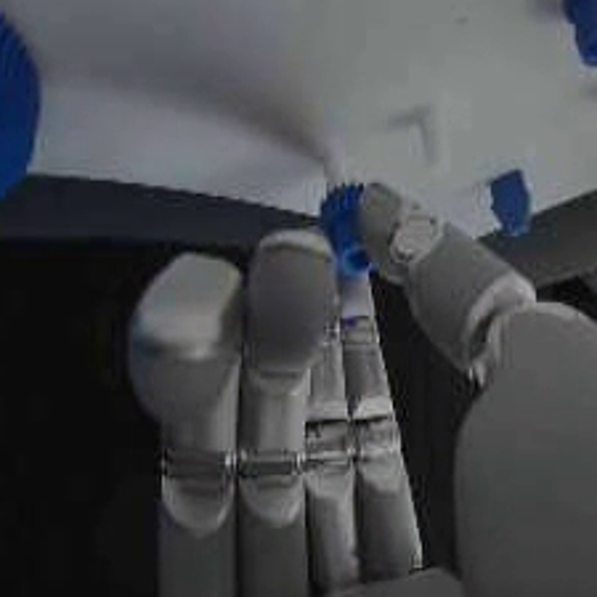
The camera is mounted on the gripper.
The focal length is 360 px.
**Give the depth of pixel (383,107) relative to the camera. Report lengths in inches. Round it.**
I'd say 5 in.

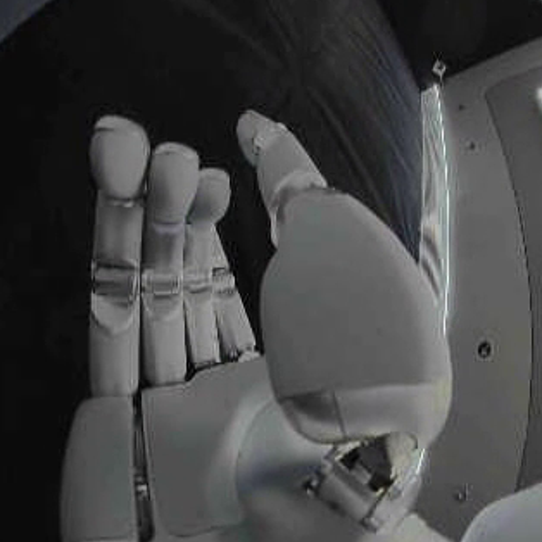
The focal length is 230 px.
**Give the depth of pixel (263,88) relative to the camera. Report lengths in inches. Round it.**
I'd say 30 in.

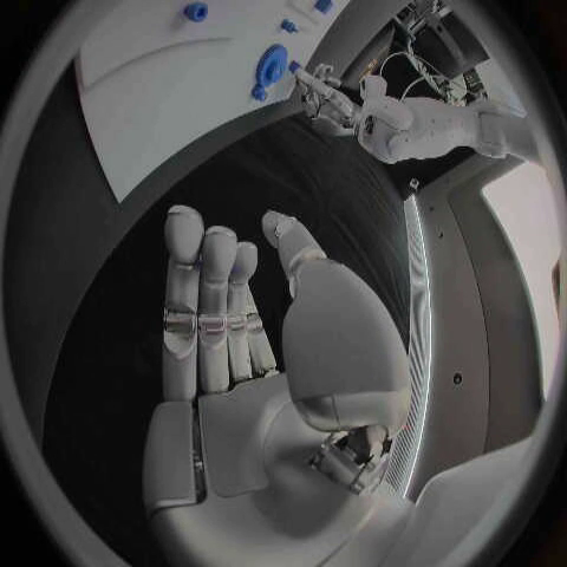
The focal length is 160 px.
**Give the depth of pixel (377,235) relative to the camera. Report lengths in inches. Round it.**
I'd say 54 in.

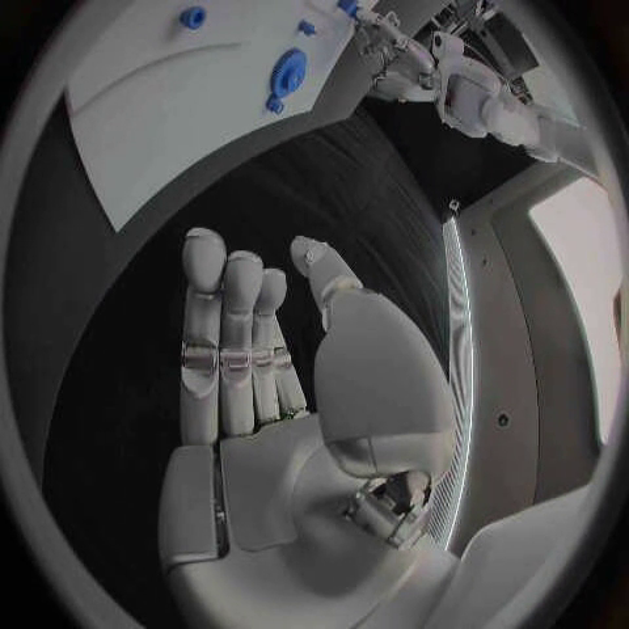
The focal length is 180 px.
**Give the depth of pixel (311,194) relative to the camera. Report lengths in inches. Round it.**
I'd say 35 in.

